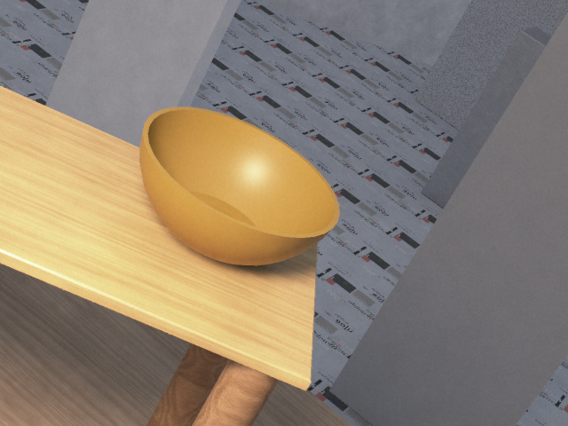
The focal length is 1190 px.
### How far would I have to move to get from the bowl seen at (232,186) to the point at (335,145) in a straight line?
approximately 2.50 meters

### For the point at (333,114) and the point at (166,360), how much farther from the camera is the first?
approximately 2.37 meters

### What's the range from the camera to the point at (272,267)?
approximately 0.69 meters

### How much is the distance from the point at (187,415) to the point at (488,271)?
approximately 1.31 meters

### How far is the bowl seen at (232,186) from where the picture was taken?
approximately 0.72 meters

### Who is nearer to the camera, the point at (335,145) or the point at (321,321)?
the point at (321,321)

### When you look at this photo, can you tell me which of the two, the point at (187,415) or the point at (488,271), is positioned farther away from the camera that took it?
the point at (488,271)

